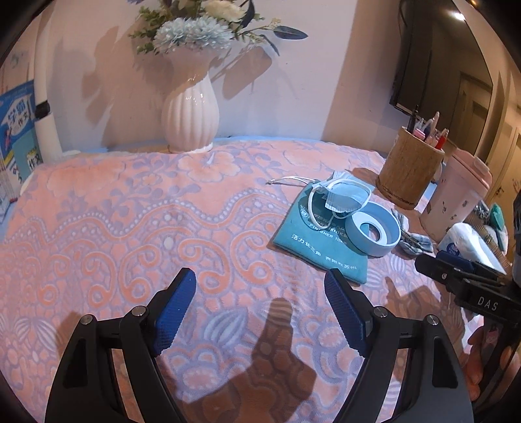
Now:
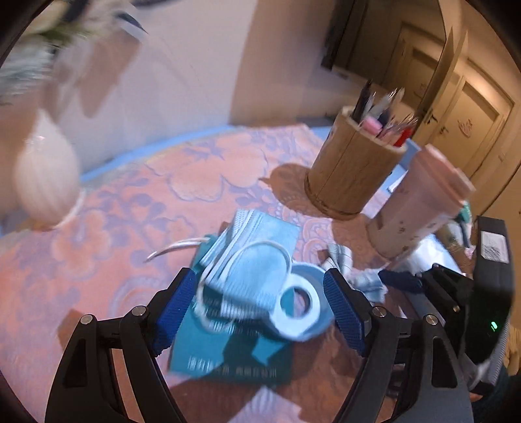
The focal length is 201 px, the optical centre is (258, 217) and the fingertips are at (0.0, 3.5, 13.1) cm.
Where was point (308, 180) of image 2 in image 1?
[378, 178]
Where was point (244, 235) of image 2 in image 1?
[341, 178]
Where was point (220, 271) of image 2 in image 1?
[327, 185]
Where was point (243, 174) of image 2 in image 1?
[335, 164]
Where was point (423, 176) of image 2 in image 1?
[454, 164]
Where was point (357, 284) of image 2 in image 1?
[412, 236]
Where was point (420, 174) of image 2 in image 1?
[452, 163]
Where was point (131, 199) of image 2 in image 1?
[255, 154]
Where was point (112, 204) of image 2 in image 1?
[240, 152]
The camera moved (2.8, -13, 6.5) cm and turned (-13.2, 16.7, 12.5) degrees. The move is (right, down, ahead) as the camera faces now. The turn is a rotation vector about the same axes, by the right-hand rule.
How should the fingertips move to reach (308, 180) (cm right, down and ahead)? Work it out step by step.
Same point in image 1: (378, 178)
Lens distortion: too large to triangulate
Depth by eye ≈ 26.1 cm
Right of the camera ≈ 6.8 cm
Down from the camera ≈ -5.0 cm
Offset = (right, down, depth) - fingertips = (6.8, -5.0, 26.1) - (0.0, 3.5, 13.1) = (6.8, -8.5, 13.0) cm
Between the fingers? no
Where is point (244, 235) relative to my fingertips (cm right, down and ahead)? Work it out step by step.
Same point in image 1: (341, 178)
Lens distortion: small
Without the rotation = (341, 178) rotated by (13.2, -16.7, -12.5) degrees = (267, 120)
Shift in y = 120 - 235 = -115 px
Pixels from centre = 120 - 217 = -97 px
Depth = (focal length * move down - pixels from centre * move ahead) / shift = (201 * (-13) - (-97) * 6.5) / (-115) = (-2613 - (-630.5)) / (-115) = -1982.5 / (-115) = 17.2 cm
Right of the camera = (x - centre x) * depth / focal length = (244 - 258) * 17.2 / 201 = -1.2 cm
Down from the camera = (y - centre y) * depth / focal length = (235 - 217) * 17.2 / 201 = 1.5 cm
Offset = (right, down, depth) - fingertips = (-1.2, 1.5, 17.2) - (0.0, 3.5, 13.1) = (-1.2, -2.0, 4.1) cm
Between the fingers? no
